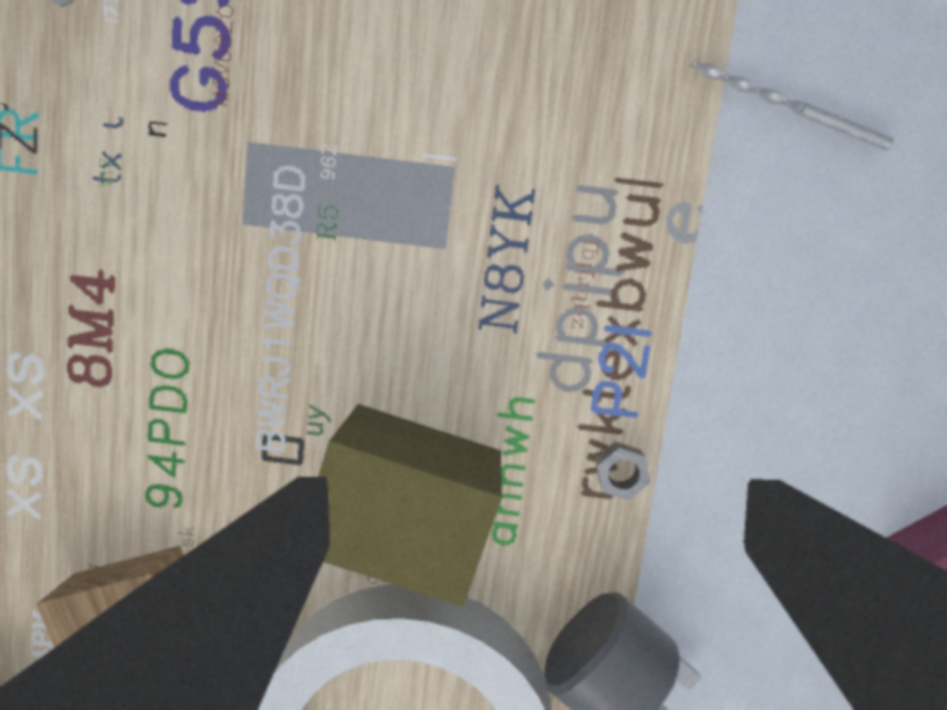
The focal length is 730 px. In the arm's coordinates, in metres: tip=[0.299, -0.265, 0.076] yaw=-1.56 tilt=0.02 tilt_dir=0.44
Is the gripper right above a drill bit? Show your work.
Drill bit: pixel (799, 107)
Spot straight below the gripper: (521, 407)
Gap right in the image: about 0.085 m
Gap up in the image: about 0.096 m
Image right, in the arm's axes = (cos(yaw), sin(yaw)) = (cos(-1.56), sin(-1.56)) = (0.011, -1.000)
Image up, in the arm's axes = (-sin(yaw), cos(yaw)) = (1.000, 0.011)
Move = gap right * image right + gap up * image up = 0.085 * (0.011, -1.000) + 0.096 * (1.000, 0.011) = (0.097, -0.084) m
Goal = tip + move = (0.299, -0.265) + (0.097, -0.084) = (0.396, -0.349) m
Length of the move = sqrt(0.097^2 + (-0.084)^2) = 0.128 m
Lined up (within 0.02 m)? 0.128 >= 0.02, so no
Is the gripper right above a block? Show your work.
Block: pixel (410, 503)
Spot straight below the gripper: (521, 407)
Gap right in the image: about -0.032 m
Gap up in the image: about -0.018 m
Image right, in the arm's axes = (cos(yaw), sin(yaw)) = (cos(-1.56), sin(-1.56)) = (0.011, -1.000)
Image up, in the arm's axes = (-sin(yaw), cos(yaw)) = (1.000, 0.011)
Move = gap right * image right + gap up * image up = -0.032 * (0.011, -1.000) + (-0.018) * (1.000, 0.011) = (-0.018, 0.032) m
Goal = tip + move = (0.299, -0.265) + (-0.018, 0.032) = (0.281, -0.233) m
Length of the move = sqrt((-0.018)^2 + 0.032^2) = 0.037 m
Lined up (within 0.02 m)? 0.037 >= 0.02, so no
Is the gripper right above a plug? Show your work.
Plug: pixel (614, 658)
Spot straight below the gripper: (521, 407)
Gap right in the image: about 0.028 m
Gap up in the image: about -0.072 m
Image right, in the arm's axes = (cos(yaw), sin(yaw)) = (cos(-1.56), sin(-1.56)) = (0.011, -1.000)
Image up, in the arm's axes = (-sin(yaw), cos(yaw)) = (1.000, 0.011)
Move = gap right * image right + gap up * image up = 0.028 * (0.011, -1.000) + (-0.072) * (1.000, 0.011) = (-0.072, -0.029) m
Goal = tip + move = (0.299, -0.265) + (-0.072, -0.029) = (0.227, -0.294) m
Length of the move = sqrt((-0.072)^2 + (-0.029)^2) = 0.078 m
Lined up (within 0.02 m)? 0.078 >= 0.02, so no
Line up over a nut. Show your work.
Nut: pixel (629, 484)
Spot straight below the gripper: (521, 407)
Gap right in the image: about 0.037 m
Gap up in the image: about -0.025 m
Image right, in the arm's axes = (cos(yaw), sin(yaw)) = (cos(-1.56), sin(-1.56)) = (0.011, -1.000)
Image up, in the arm's axes = (-sin(yaw), cos(yaw)) = (1.000, 0.011)
Move = gap right * image right + gap up * image up = 0.037 * (0.011, -1.000) + (-0.025) * (1.000, 0.011) = (-0.025, -0.037) m
Goal = tip + move = (0.299, -0.265) + (-0.025, -0.037) = (0.274, -0.302) m
Length of the move = sqrt((-0.025)^2 + (-0.037)^2) = 0.045 m
Lined up before the move (within 0.02 m)? 0.045 >= 0.02, so no
